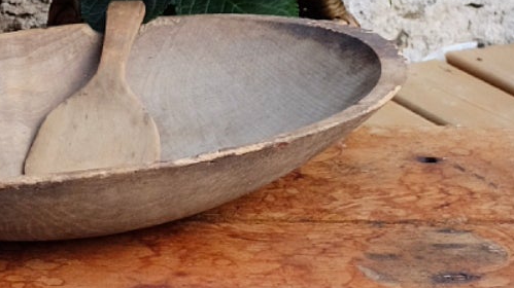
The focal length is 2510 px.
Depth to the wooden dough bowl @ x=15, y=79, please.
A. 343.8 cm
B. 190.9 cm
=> B.
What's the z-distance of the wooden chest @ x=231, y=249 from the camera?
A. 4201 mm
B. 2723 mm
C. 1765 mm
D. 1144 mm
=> C.
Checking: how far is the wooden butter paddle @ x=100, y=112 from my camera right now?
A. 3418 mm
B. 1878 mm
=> B.
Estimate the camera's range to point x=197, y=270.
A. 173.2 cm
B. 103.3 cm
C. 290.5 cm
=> A.
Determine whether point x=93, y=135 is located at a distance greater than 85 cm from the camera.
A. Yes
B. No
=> A.
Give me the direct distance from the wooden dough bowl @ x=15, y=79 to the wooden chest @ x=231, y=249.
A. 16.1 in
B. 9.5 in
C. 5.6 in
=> B.
